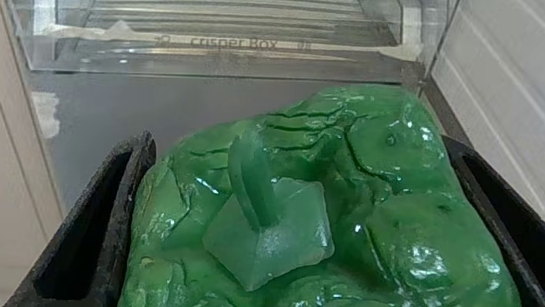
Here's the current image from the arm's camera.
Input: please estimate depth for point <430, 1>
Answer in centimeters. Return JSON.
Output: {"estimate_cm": 54.4}
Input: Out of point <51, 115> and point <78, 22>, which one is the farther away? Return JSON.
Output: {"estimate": "point <51, 115>"}
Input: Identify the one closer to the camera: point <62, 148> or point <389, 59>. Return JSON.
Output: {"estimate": "point <389, 59>"}
